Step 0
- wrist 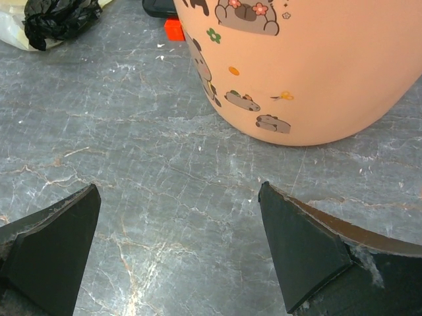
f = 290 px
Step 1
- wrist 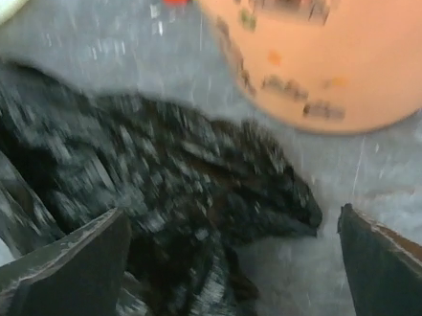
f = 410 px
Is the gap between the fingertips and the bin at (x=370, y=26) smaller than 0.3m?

Yes

